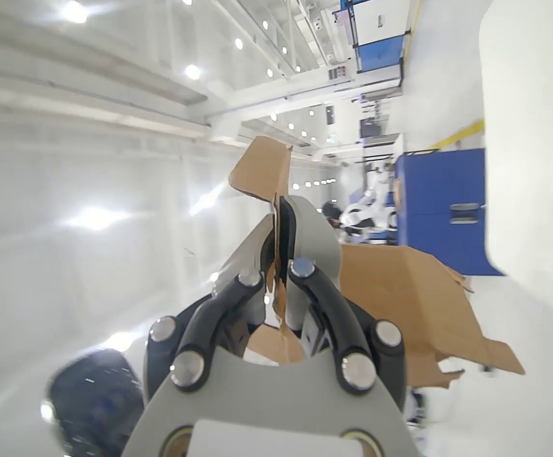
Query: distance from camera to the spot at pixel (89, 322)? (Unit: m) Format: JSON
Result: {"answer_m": 2.98}
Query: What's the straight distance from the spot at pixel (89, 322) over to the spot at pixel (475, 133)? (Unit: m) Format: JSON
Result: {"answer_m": 4.95}
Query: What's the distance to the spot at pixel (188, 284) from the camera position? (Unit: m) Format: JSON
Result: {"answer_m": 4.30}
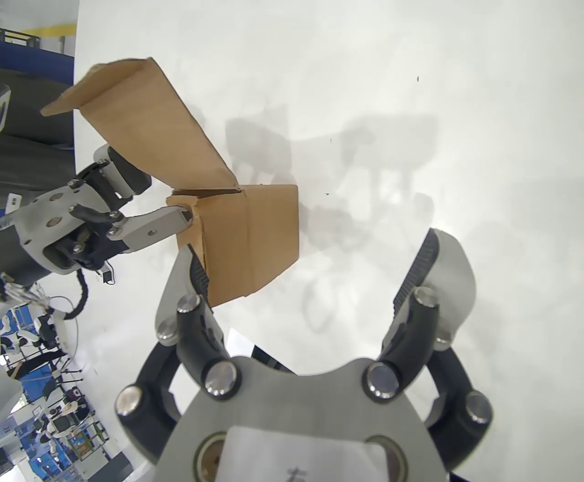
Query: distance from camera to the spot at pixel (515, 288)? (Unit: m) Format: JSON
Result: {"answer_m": 0.16}
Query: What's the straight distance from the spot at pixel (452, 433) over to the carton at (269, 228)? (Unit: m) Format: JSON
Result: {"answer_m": 0.16}
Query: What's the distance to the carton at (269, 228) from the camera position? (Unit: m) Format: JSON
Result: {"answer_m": 0.18}
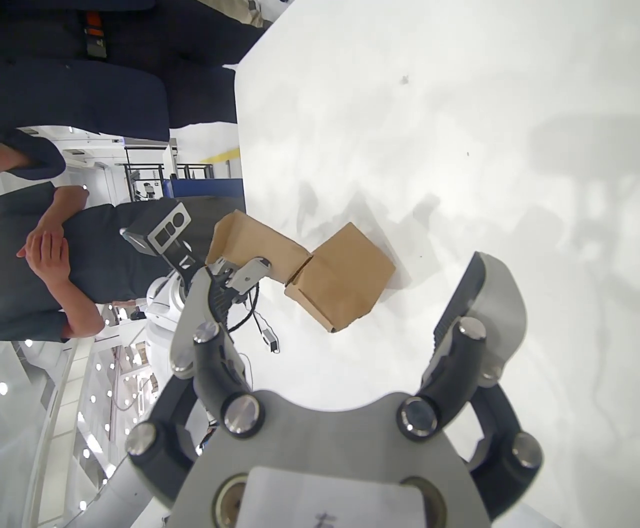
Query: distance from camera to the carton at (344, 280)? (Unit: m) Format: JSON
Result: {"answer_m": 0.26}
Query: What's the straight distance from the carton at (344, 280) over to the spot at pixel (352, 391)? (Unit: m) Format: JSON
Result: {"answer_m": 0.27}
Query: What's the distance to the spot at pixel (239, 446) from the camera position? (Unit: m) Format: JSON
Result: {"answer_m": 0.05}
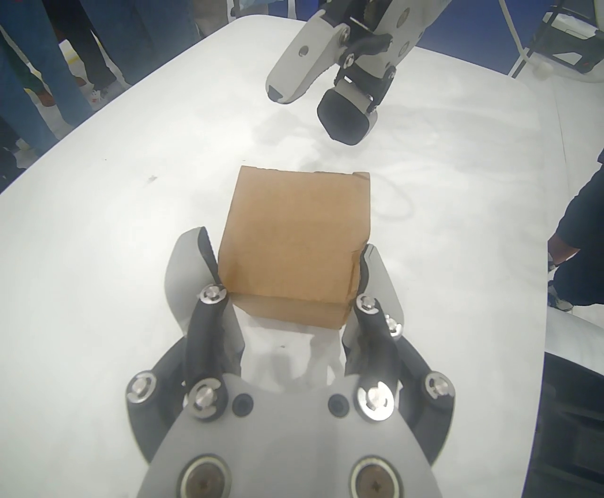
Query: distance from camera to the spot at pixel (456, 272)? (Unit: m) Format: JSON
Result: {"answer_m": 0.20}
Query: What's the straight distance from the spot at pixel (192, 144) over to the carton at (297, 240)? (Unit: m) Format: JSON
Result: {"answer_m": 0.24}
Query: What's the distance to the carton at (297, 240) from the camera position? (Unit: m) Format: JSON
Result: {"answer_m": 0.12}
